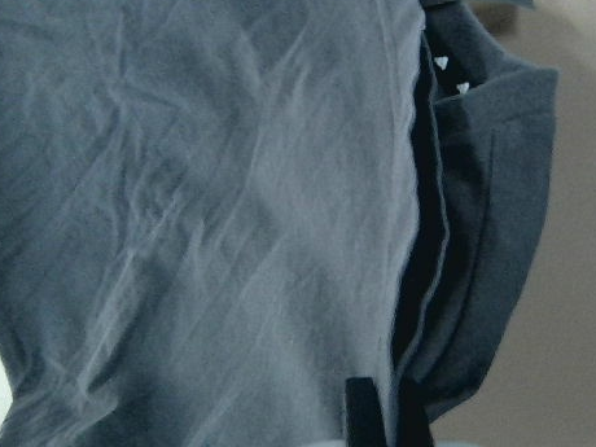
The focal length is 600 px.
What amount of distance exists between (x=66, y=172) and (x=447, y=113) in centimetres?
20.0

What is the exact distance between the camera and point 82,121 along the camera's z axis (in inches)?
12.13

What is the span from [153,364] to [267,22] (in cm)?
16.2

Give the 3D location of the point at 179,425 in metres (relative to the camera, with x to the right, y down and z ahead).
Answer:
(-0.051, 0.087, 0.266)

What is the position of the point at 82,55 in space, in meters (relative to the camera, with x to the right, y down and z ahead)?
(-0.110, -0.087, 0.311)

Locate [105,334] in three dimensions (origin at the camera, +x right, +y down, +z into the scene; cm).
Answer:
(-8.9, 5.1, 28.7)

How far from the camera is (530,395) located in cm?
24.4

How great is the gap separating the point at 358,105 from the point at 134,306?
0.138 metres

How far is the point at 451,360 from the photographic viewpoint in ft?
0.604

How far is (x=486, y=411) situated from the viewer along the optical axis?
252mm

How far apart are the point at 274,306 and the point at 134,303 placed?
0.236 feet

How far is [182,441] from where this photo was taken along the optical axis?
26.3 centimetres

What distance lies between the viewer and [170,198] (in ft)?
0.938

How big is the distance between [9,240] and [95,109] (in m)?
0.079

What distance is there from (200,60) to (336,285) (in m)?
0.127

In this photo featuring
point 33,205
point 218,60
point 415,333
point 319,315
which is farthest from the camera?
point 33,205

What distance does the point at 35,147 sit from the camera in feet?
1.033

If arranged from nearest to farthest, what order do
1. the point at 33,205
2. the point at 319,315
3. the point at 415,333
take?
1. the point at 415,333
2. the point at 319,315
3. the point at 33,205

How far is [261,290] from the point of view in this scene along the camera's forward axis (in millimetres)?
258

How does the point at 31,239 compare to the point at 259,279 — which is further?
the point at 31,239

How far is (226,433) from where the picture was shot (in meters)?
0.252

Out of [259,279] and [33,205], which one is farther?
[33,205]
